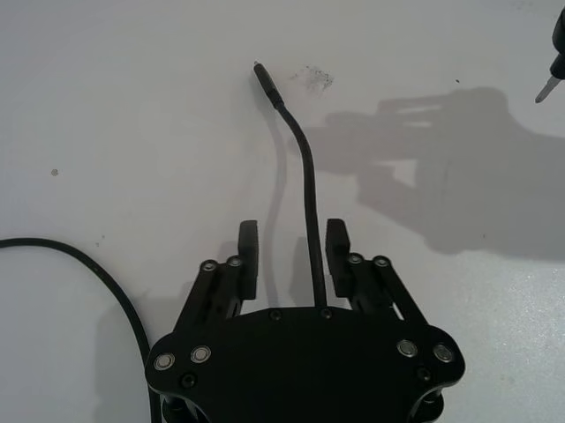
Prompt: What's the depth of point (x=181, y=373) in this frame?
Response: about 9.6 centimeters

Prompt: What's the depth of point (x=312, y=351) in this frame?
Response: about 10.1 centimeters

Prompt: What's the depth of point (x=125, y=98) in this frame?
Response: about 23.6 centimeters

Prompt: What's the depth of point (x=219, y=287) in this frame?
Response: about 13.8 centimeters

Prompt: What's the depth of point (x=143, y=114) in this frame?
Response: about 23.0 centimeters

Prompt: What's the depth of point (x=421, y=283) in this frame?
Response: about 19.1 centimeters

